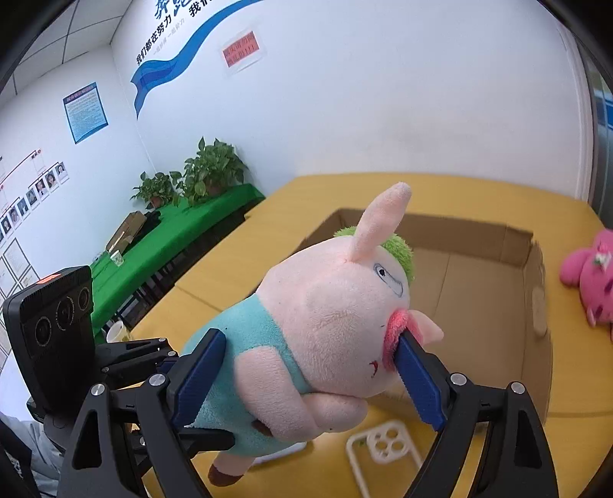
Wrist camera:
From where the picture was taken, the spot at pixel (272, 83) is about 0.82 meters away.
The distance from the camera to the spot at pixel (366, 115) is 0.74 meters.
The range from the camera to the spot at pixel (183, 161) is 1.55 meters.
The spot at pixel (323, 129) is at a depth of 0.88 meters.
The spot at pixel (268, 242) is at a depth of 0.67 meters.
From the viewpoint of this photo, the spot at pixel (326, 110) is 0.81 meters away.
Along the camera's viewing axis, the spot at pixel (383, 278) is 0.11 meters out.
A straight line from the spot at pixel (268, 242) to the spot at pixel (183, 161) would be 1.45 meters long.
